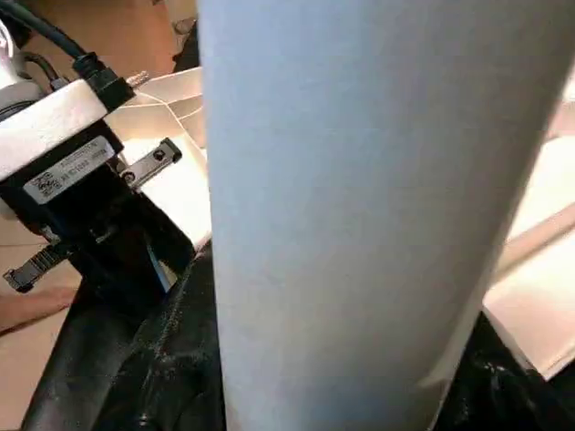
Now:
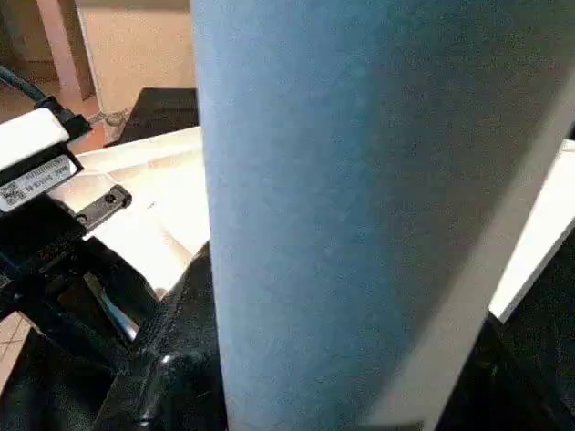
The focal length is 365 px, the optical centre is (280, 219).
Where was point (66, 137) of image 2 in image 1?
[104, 112]
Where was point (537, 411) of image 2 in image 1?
on the gripper
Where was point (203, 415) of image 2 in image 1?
on the gripper
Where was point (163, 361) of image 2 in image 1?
on the gripper
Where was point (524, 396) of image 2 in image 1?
on the gripper
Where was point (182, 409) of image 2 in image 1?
on the gripper
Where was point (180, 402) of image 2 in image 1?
on the gripper
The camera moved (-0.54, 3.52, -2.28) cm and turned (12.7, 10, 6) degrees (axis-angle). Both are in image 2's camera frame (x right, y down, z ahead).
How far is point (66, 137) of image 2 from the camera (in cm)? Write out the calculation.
In image 1: (104, 112)
Lens distortion: small
With the camera's turn undone = (104, 112) rotated by (-12.7, -10, -6) degrees = (19, 213)
Shift in y = 213 - 137 = 76 px
Pixels from centre = 213 - 219 = -6 px
Depth = (focal length × move down - pixels from centre × move ahead) / shift = (365 × 3.52 - (-6) × (-2.28)) / 76 = (1284.8 - 13.68) / 76 = 1271.12 / 76 = 16.7 cm
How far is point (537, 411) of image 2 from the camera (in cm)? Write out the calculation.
In image 1: it moves with the camera, so can't triangulate
Depth ≈ 6.2 cm
